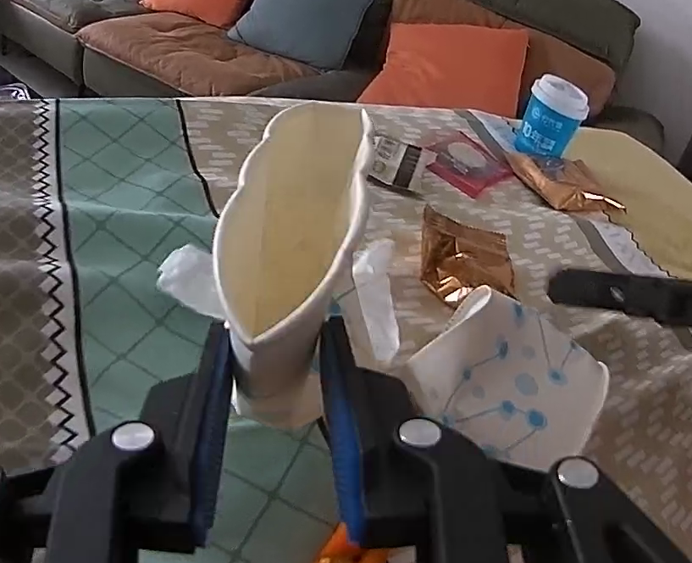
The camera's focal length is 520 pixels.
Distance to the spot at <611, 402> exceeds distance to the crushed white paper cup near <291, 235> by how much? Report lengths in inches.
5.0 in
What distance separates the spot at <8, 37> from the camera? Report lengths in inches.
63.6 in
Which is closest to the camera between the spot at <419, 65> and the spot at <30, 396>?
The spot at <30, 396>
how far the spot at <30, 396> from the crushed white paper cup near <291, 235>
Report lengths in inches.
4.9 in
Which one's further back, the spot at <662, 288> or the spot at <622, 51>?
The spot at <622, 51>
